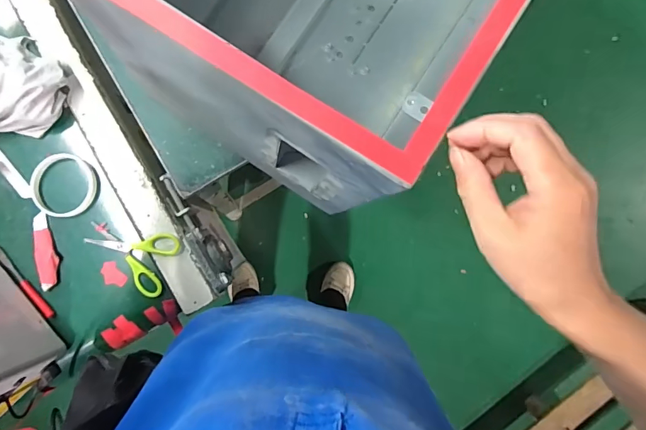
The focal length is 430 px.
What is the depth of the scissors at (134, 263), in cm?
56.4
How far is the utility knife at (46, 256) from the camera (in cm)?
57.2
